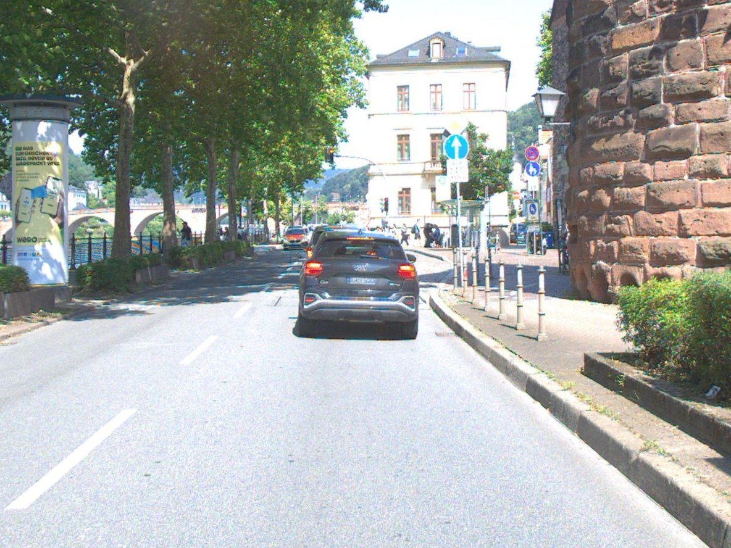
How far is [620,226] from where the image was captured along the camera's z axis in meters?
17.0

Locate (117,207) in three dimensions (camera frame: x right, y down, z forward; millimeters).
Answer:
(-7637, -1950, 30609)

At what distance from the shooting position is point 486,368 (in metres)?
11.8

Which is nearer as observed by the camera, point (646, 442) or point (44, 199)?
point (646, 442)

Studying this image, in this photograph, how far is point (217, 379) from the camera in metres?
10.4

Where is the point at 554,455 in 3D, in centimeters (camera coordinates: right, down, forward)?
(132, 121, 705)

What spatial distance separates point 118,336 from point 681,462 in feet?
36.1

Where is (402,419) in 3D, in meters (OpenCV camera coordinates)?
(0.31, 1.17, 8.43)

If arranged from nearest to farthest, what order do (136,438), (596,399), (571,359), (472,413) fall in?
(136,438), (596,399), (472,413), (571,359)

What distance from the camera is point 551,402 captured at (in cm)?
903

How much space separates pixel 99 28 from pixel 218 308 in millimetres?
12795

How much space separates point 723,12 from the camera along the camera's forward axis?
15277 millimetres

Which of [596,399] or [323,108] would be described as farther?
[323,108]

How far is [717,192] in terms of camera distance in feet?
51.3

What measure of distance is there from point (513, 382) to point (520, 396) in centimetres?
81

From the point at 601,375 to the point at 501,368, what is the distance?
2.41 meters

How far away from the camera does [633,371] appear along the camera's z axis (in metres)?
8.38

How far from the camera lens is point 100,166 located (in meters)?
49.7

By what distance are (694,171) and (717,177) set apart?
0.47 metres

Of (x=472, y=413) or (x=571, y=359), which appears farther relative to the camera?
(x=571, y=359)

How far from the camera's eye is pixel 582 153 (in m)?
18.1

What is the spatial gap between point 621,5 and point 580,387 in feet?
32.6

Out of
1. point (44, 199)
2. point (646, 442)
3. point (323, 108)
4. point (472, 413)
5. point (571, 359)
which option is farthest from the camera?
point (323, 108)
